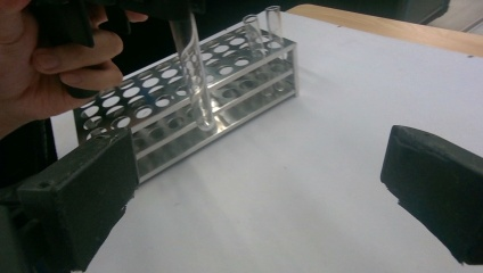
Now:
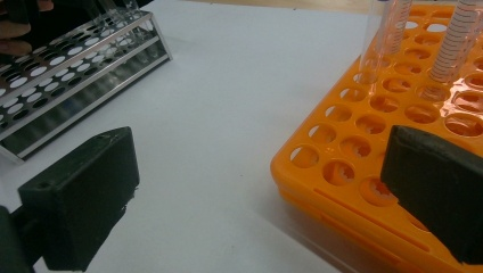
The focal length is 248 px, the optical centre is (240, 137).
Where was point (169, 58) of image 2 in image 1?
[295, 94]
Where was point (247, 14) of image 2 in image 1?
[395, 50]
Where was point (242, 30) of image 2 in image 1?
[391, 73]
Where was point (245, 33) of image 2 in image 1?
[398, 79]
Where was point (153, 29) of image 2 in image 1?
[291, 60]
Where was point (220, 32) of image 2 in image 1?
[359, 70]
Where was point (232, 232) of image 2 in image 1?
out of view
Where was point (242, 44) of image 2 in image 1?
[396, 97]
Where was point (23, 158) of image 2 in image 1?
hidden
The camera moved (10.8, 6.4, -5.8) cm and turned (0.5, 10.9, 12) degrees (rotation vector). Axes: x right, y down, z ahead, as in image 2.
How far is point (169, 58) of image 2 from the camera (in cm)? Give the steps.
Match in image 1: (295, 94)
Lens distortion: small
With the camera's turn undone = (295, 94) rotated by (-0.5, -10.9, -12) degrees = (238, 92)
Parallax in x = 238 - 169 = 69 px
Pixels from centre = 238 - 240 = -2 px
Depth = (focal length * move right - pixels from centre * move ahead) / parallax = (248 * 10.8 - (-2) * (-5.8)) / 69 = (2678.4 - 11.6) / 69 = 2666.8 / 69 = 38.6 cm
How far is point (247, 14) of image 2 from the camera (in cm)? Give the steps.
Match in image 1: (395, 50)
Lens distortion: small
With the camera's turn undone = (395, 50) rotated by (-0.5, -10.9, -12) degrees = (317, 37)
Parallax in x = 317 - 247 = 70 px
Pixels from centre = 317 - 240 = 77 px
Depth = (focal length * move right - pixels from centre * move ahead) / parallax = (248 * 10.8 - 77 * (-5.8)) / 70 = (2678.4 - (-446.6)) / 70 = 3125 / 70 = 44.6 cm
